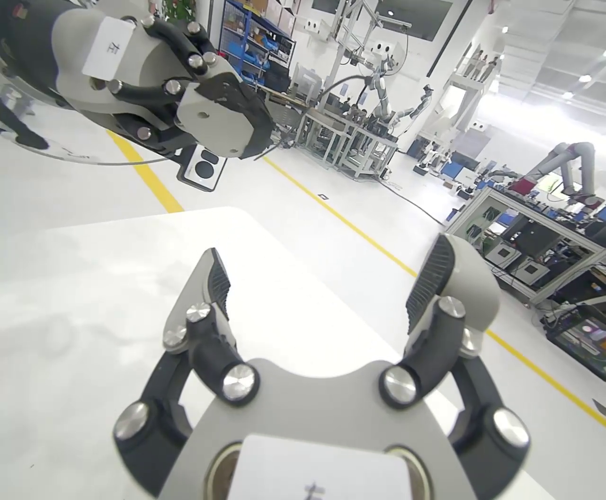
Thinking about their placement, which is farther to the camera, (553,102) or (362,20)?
(553,102)

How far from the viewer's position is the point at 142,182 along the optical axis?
4.989ft

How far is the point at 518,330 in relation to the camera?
1914 millimetres

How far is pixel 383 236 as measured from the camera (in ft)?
8.072

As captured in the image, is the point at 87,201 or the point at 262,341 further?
the point at 87,201

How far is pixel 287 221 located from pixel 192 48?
1.807 m

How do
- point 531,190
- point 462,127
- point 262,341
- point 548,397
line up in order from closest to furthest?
point 262,341 < point 548,397 < point 531,190 < point 462,127

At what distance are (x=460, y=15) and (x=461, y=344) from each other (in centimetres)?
696.7

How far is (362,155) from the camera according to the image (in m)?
3.861

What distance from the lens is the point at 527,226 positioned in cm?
246.4

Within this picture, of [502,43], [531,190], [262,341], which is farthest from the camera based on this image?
[502,43]

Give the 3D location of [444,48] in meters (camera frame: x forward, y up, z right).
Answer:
(4.692, 4.130, 2.746)

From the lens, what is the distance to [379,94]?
10.329 ft

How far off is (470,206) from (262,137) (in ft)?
10.299

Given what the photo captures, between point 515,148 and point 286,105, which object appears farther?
point 515,148

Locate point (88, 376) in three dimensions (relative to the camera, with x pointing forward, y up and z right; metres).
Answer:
(0.231, -0.157, -0.256)

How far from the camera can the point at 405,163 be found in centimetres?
614.3

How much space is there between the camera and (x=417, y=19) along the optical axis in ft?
15.706

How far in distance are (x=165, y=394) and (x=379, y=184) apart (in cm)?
447.4

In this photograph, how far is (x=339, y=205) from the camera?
2666 mm

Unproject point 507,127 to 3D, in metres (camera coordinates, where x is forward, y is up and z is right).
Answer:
(5.095, 2.566, 4.501)

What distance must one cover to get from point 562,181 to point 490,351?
2461 mm

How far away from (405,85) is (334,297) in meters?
6.039
